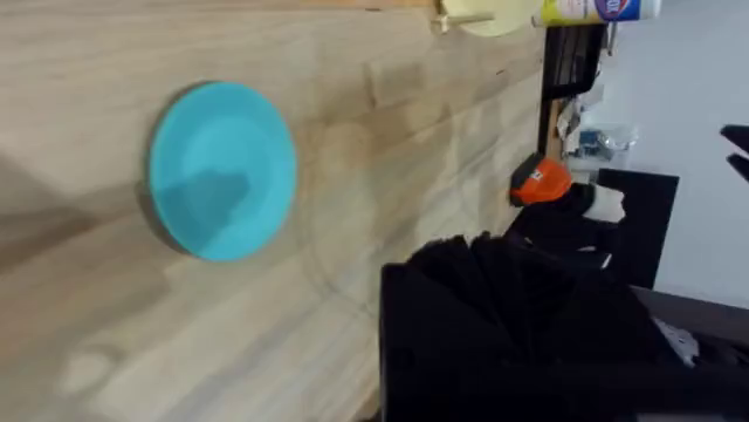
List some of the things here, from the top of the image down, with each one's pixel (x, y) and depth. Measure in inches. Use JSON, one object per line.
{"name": "black plastic tray", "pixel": [572, 53], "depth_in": 53.4}
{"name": "clear plastic bag", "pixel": [600, 143], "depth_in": 95.2}
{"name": "turquoise plate", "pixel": [222, 168], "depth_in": 10.9}
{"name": "black panel", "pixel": [648, 201], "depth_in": 87.7}

